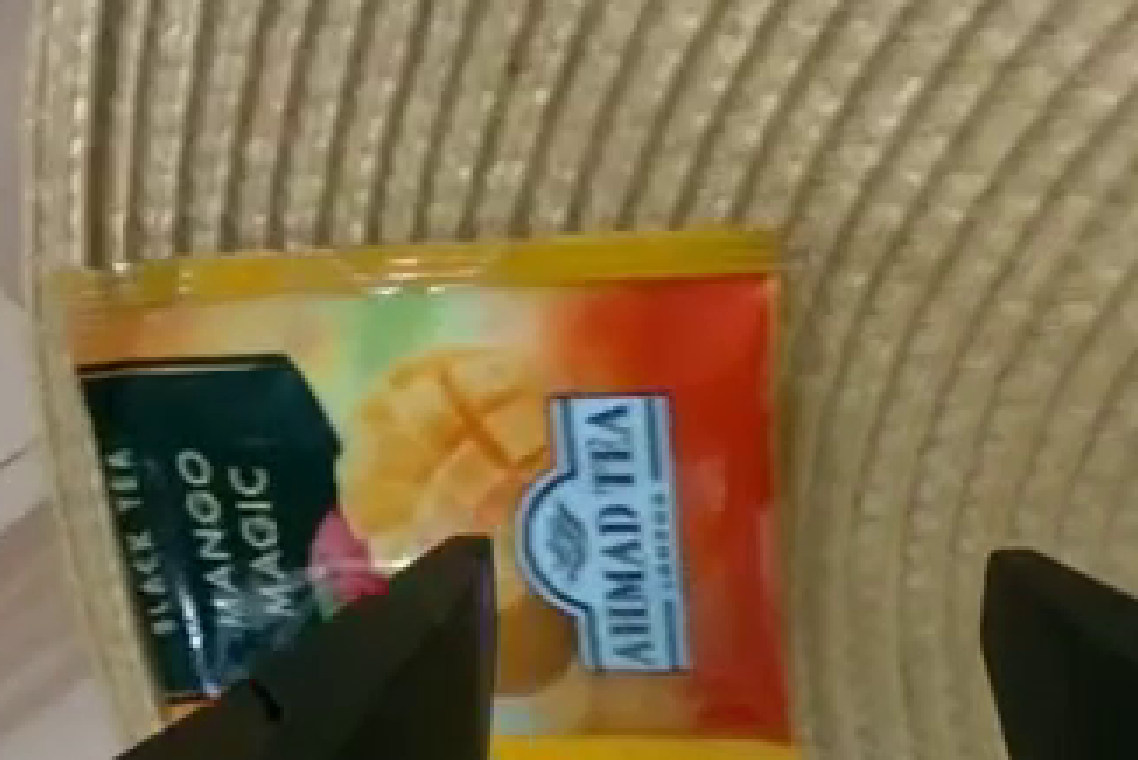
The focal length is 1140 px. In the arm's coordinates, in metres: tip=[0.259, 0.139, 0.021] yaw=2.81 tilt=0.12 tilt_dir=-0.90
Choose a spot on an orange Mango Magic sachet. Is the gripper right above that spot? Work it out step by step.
Orange Mango Magic sachet: pixel (372, 401)
Going straight down, the gripper lands at: (758, 522)
Error right in the picture ≈ -0.043 m
Error up in the picture ≈ 0.013 m
Picture right, in the arm's axes = (cos(yaw), sin(yaw)) = (cos(2.81), sin(2.81)) = (-0.946, 0.326)
Picture up, in the arm's axes = (-sin(yaw), cos(yaw)) = (-0.326, -0.946)
Move = error right · picture right + error up · picture up = -0.043 · (-0.946, 0.326) + 0.013 · (-0.326, -0.946) = (0.036, -0.026) m
Target = tip + move = (0.259, 0.139) + (0.036, -0.026) = (0.295, 0.113) m
Length of the move = √(0.036² + (-0.026)²) = 0.044 m
Lined up (within 0.02 m)? 0.044 ≥ 0.02, so no
